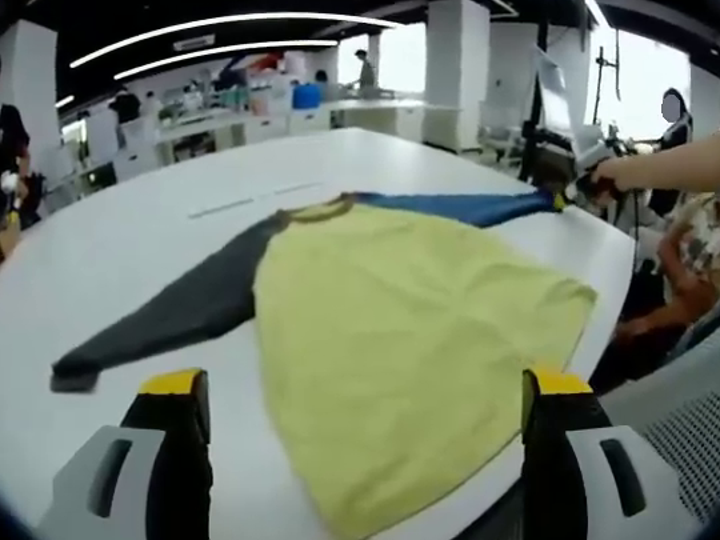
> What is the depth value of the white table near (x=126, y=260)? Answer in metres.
0.347 metres
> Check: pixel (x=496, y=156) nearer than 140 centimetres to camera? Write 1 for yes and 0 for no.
0
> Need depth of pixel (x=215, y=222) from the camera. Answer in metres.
0.441 metres
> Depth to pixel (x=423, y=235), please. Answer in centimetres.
38.9 centimetres
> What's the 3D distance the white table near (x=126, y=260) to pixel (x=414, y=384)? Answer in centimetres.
46.0 centimetres
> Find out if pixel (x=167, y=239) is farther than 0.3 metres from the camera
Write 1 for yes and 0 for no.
1
